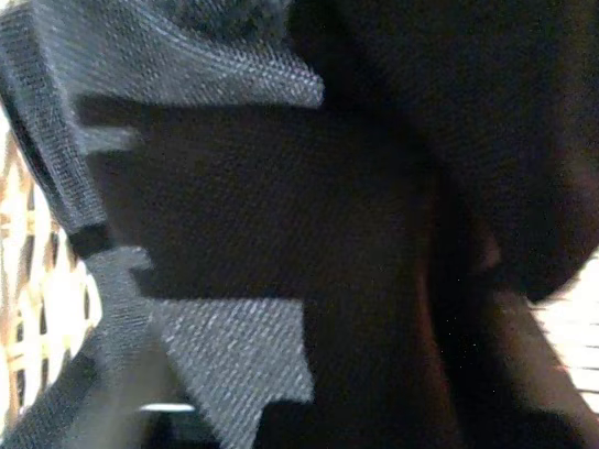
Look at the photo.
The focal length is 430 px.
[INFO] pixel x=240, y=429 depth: 69 millimetres
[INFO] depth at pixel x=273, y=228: 69 millimetres
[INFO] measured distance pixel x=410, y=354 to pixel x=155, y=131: 56 millimetres
